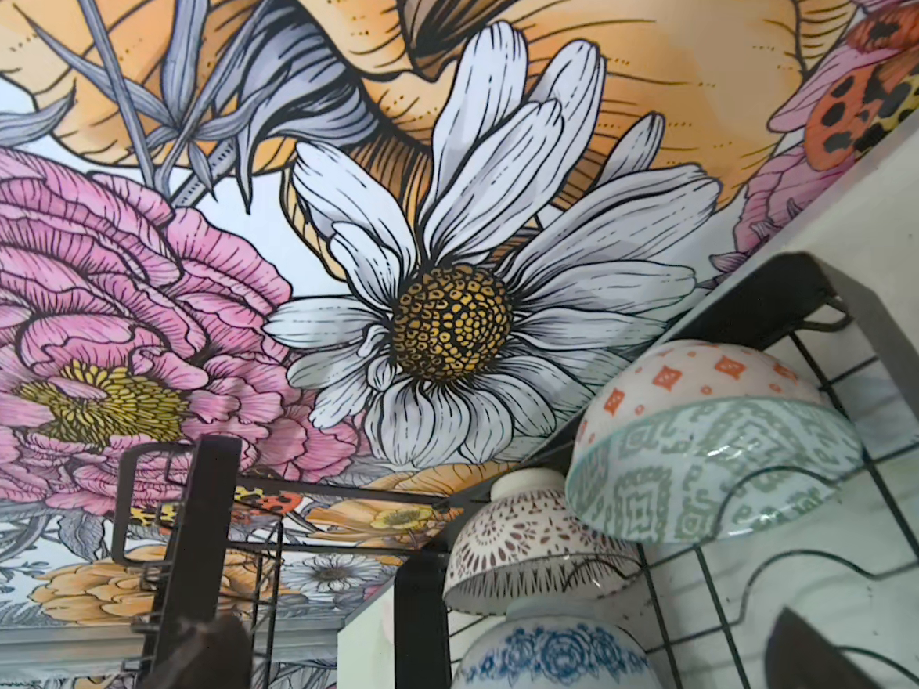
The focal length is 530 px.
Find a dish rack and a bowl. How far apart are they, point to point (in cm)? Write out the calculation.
Dish rack: at (793, 307), depth: about 23.8 cm
Bowl: at (553, 682), depth: about 22.7 cm
Difference across the image: about 18.7 cm
Depth difference = 23.8 - 22.7 = 1.1 cm
Straight-line distance = sqrt(difference across the image^2 + depth difference^2) = sqrt(18.7^2 + 1.1^2) = 18.7 cm
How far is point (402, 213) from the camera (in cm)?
25.8
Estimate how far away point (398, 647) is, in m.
0.43
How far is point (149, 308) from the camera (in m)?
0.28
